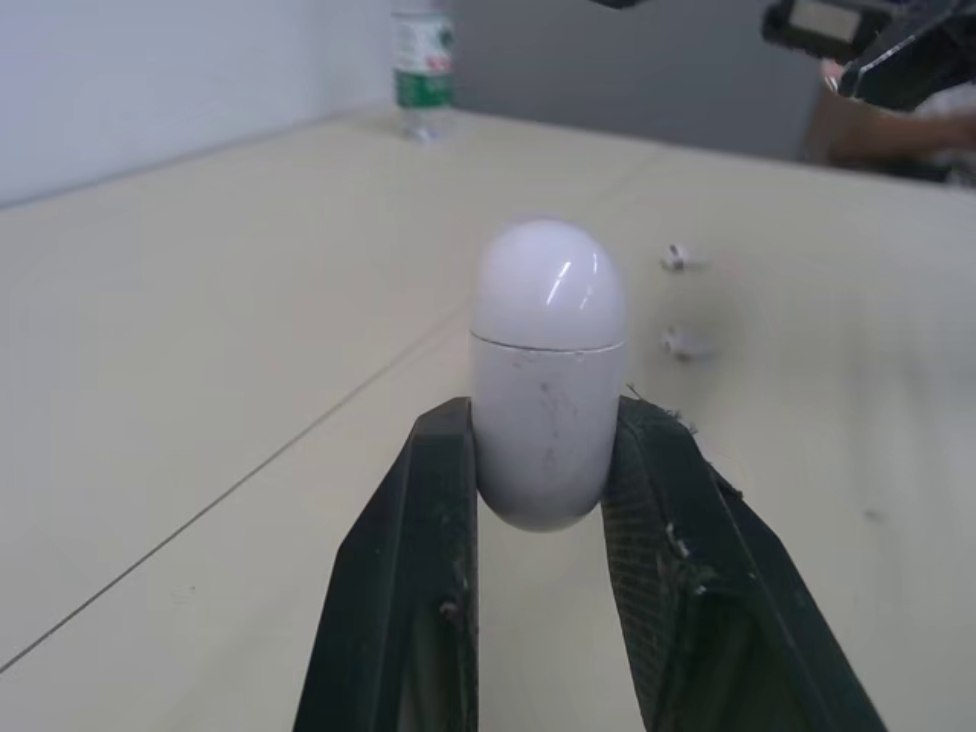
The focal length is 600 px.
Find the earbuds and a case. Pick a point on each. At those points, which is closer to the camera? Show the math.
Earbuds: at (687, 340), depth ≈ 32.4 cm
Case: at (546, 366), depth ≈ 7.5 cm
Compare the depths: 7.5 < 32.4
Closer: case
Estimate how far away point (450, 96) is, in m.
0.675
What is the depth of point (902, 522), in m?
0.228
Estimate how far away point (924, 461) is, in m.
0.258
